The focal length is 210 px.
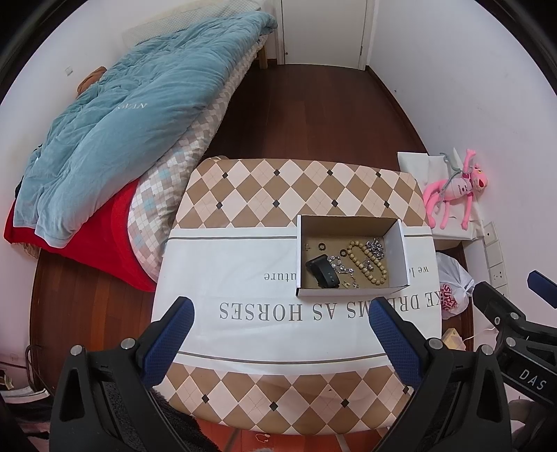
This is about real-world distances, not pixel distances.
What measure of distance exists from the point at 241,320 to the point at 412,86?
163.7cm

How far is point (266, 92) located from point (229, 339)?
170.9 centimetres

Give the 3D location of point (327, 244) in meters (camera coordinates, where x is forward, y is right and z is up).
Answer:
(0.393, 0.088, -0.015)

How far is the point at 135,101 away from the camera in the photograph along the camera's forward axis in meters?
0.387

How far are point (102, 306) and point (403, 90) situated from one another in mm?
2345

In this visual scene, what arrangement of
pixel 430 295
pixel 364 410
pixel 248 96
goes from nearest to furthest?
pixel 364 410 → pixel 430 295 → pixel 248 96

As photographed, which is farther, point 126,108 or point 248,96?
point 248,96

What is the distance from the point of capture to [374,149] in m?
1.116

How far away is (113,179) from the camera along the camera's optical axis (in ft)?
1.178

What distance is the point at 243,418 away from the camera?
264 millimetres

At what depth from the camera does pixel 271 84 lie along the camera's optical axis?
1.483 metres

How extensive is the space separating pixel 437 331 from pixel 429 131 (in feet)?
3.833

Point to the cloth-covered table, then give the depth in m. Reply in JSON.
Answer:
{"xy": [244, 264], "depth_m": 0.385}

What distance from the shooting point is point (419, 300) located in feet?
1.102

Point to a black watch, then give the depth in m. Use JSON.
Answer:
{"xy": [322, 271], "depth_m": 0.313}

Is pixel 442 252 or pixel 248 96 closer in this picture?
pixel 442 252

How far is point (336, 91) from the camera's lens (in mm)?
1412

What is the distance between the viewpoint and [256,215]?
1.399 ft

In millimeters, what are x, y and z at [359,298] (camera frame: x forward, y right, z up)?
(349, 141, -110)

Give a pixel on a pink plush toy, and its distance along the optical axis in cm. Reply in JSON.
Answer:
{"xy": [460, 188], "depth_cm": 63.1}

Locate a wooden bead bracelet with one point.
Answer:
(369, 263)

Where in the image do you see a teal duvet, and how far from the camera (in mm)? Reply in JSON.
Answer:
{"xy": [132, 115], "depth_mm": 372}

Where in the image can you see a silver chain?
(376, 246)
